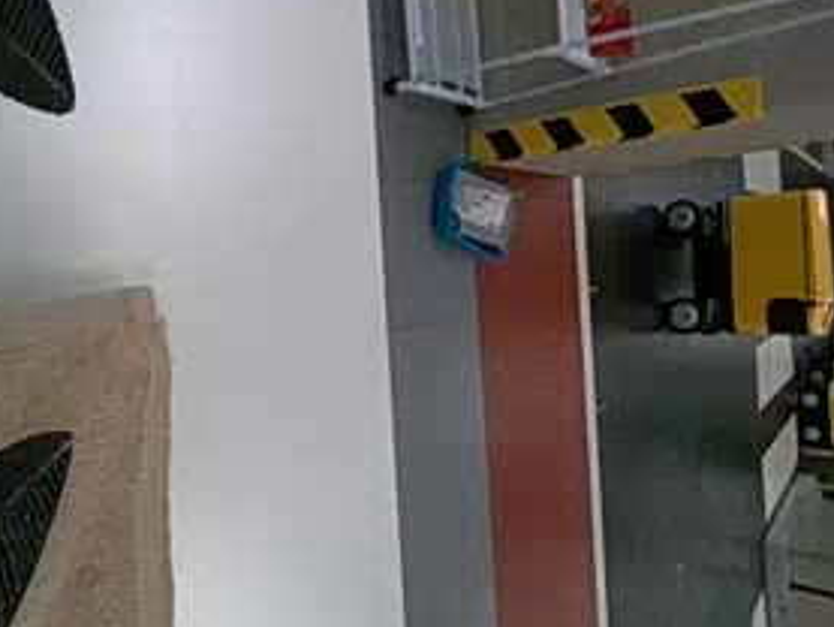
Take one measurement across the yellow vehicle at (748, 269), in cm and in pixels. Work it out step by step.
Actual size ~ 69.8 cm
Endpoints: (745, 196), (752, 332)
Apparent size = sqrt((752 - 745)**2 + (332 - 196)**2) = 136 px
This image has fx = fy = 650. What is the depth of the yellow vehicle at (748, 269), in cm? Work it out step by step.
Distance from the camera = focal length * actual size / apparent size = 650 * 69.8 / 136 = 333.6 cm
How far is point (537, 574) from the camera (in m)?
2.335
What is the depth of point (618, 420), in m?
3.027
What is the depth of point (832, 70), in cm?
144.8
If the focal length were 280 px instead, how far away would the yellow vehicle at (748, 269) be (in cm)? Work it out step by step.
Distance from the camera = focal length * actual size / apparent size = 280 * 69.8 / 136 = 143.7 cm
